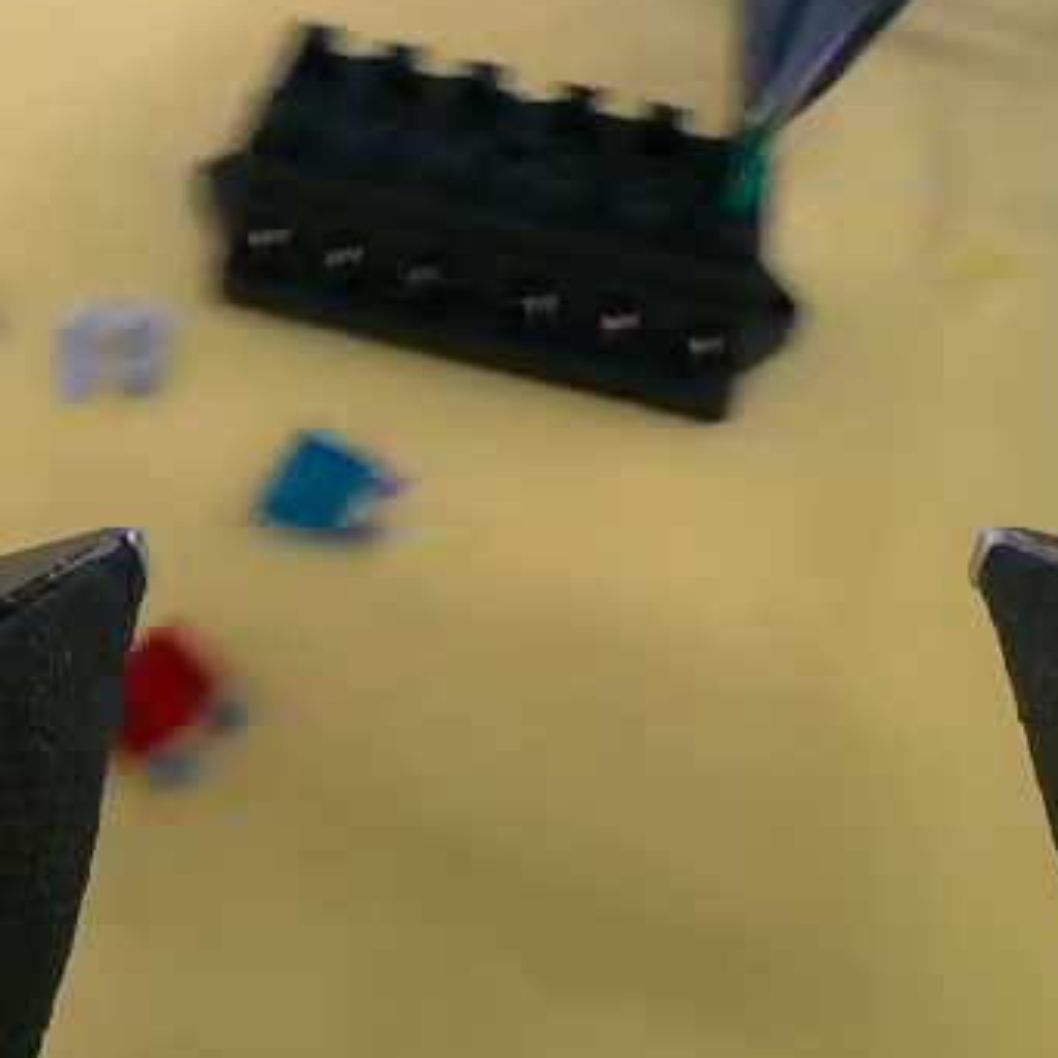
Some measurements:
From the lens, the red fuse at <181, 708> is about 6 in away.
From the lens, the blue fuse at <327, 491> is about 7 in away.
